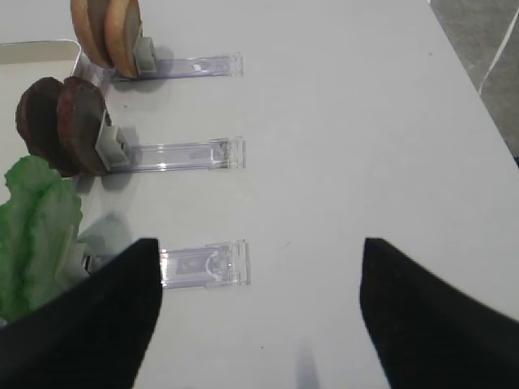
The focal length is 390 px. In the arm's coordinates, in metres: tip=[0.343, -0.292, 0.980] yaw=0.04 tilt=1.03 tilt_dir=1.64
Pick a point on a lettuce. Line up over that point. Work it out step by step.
Lettuce: at (33, 220)
Going straight down, the gripper lands at: (274, 385)
Error right in the image ≈ -0.135 m
Error up in the image ≈ 0.069 m
Image right, in the arm's axes = (cos(yaw), sin(yaw)) = (cos(0.04), sin(0.04)) = (0.999, 0.040)
Image up, in the arm's axes = (-sin(yaw), cos(yaw)) = (-0.040, 0.999)
Move = error right * image right + error up * image up = -0.135 * (0.999, 0.040) + 0.069 * (-0.040, 0.999) = (-0.138, 0.064) m
New position = tip + move = (0.343, -0.292) + (-0.138, 0.064) = (0.205, -0.228) m
Length of the move = sqrt((-0.138)^2 + 0.064^2) = 0.152 m
Lined up before the move (within 0.02 m)? 0.152 >= 0.02, so no
